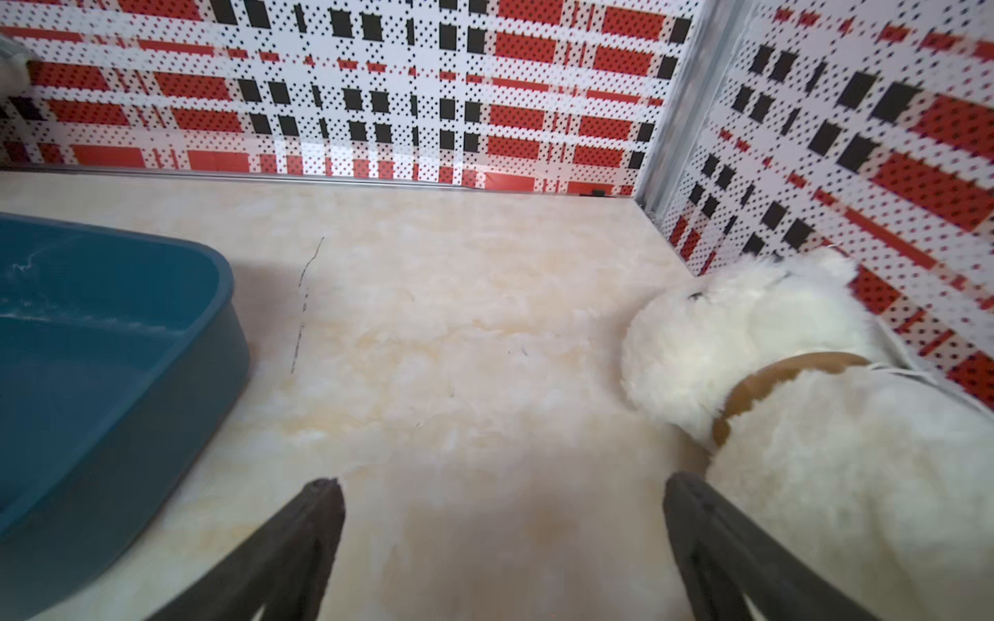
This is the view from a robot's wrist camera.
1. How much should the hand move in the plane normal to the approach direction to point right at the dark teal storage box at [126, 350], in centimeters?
23.5cm left and 3.2cm down
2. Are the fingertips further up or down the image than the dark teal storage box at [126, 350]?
down
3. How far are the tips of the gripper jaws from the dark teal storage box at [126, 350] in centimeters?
26.4cm
